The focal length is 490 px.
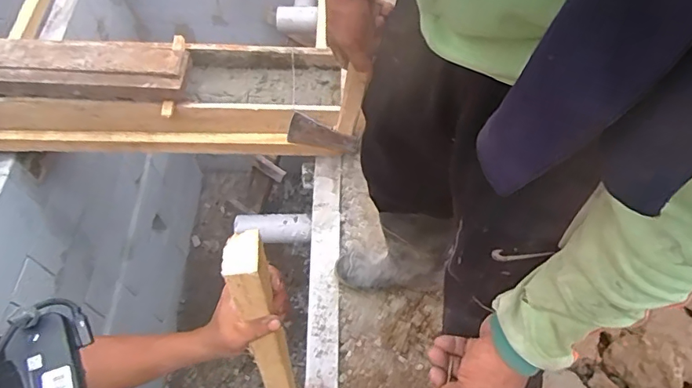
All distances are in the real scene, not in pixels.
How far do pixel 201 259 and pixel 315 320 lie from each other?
1.633 meters

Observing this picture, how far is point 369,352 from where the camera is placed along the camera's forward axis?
3.568 ft

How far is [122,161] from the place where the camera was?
2.032 meters

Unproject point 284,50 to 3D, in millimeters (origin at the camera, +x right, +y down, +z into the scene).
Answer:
(-167, -388, 1338)

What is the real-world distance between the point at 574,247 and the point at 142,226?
6.720 feet

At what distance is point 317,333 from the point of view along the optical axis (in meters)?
1.096

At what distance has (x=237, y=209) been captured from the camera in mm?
2740

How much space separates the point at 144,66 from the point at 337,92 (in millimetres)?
491

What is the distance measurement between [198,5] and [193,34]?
121 mm

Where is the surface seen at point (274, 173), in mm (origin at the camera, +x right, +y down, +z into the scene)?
(-346, -98, 2388)

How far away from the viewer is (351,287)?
3.818ft

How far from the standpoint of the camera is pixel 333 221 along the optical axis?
4.057ft

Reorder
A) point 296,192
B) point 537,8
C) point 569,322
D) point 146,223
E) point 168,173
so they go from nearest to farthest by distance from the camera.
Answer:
point 537,8 → point 569,322 → point 146,223 → point 168,173 → point 296,192

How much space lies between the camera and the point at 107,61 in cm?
118.5

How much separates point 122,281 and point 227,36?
111.9cm

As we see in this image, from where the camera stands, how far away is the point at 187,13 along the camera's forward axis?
6.682ft

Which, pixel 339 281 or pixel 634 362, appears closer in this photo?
pixel 634 362

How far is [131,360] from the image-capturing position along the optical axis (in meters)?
0.620

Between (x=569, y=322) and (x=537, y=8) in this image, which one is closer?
(x=537, y=8)

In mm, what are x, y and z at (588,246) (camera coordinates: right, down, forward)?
(184, 40, 375)

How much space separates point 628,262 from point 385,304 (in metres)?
0.835

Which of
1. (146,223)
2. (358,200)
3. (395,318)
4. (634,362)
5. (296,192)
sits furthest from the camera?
(296,192)

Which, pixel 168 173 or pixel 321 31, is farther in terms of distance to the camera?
pixel 168 173
